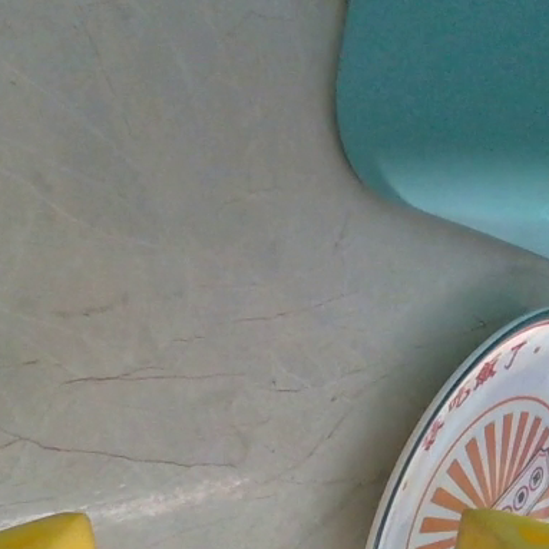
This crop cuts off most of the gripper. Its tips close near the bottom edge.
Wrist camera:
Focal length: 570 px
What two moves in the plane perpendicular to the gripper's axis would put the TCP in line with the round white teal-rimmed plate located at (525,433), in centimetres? It's 11.0 cm to the right and 7.5 cm down.
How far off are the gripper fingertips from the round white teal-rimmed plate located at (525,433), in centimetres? My estimate: 18.6 cm.
